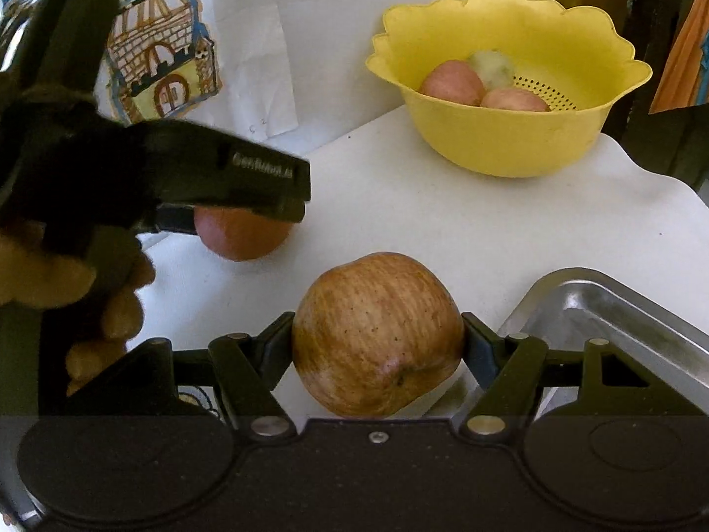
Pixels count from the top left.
Which is physically smaller: the yellow bowl @ (570,56), or the round tan fruit @ (378,330)? The round tan fruit
Toward which side of the frame must the round tan fruit @ (378,330) be moved to get to the yellow bowl @ (570,56)? Say left or right. Right
To put the round tan fruit @ (378,330) where the metal tray @ (575,305) is, should it go right or left in the photo? Right
Ignoring left and right, is the yellow bowl @ (570,56) up or down from the round tan fruit @ (378,330) in the picture? Up
